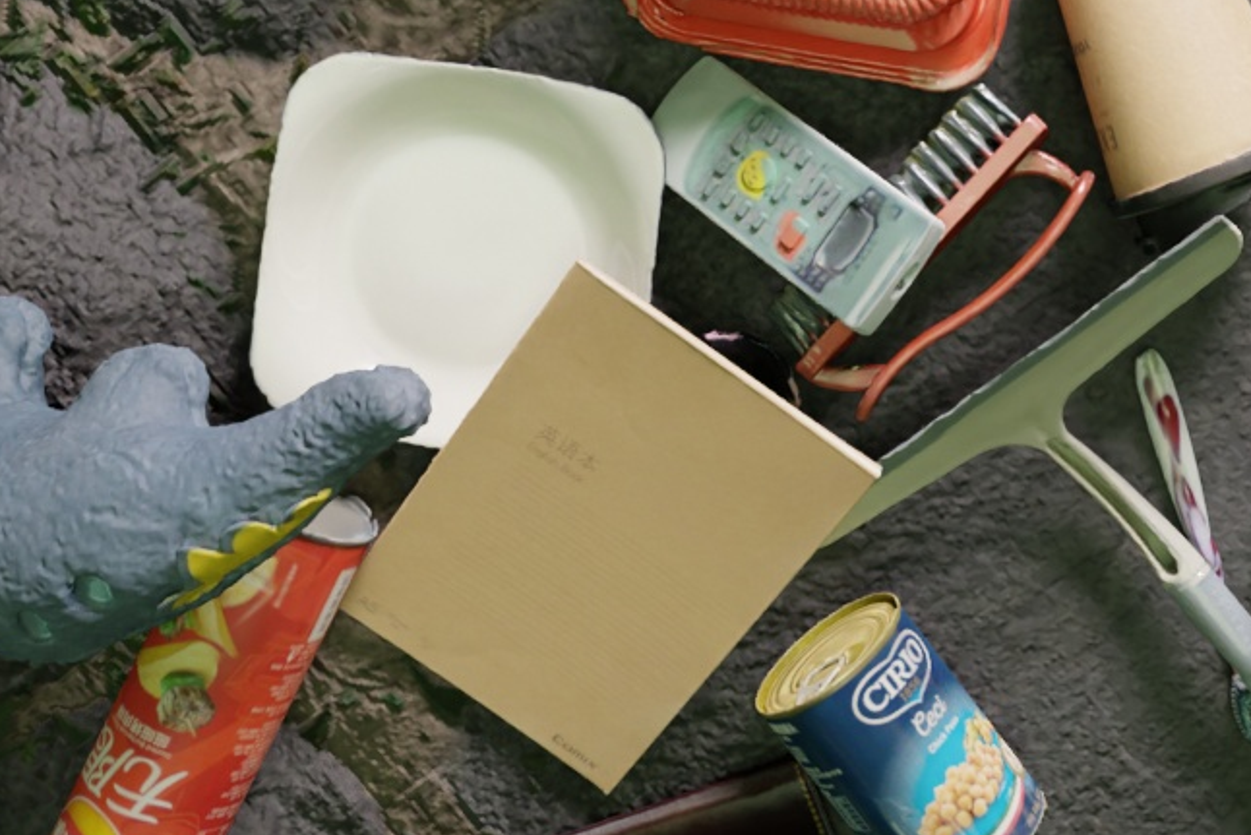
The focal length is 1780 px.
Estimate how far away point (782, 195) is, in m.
0.72
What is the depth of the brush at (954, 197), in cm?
74.1
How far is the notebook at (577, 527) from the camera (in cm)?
74.6
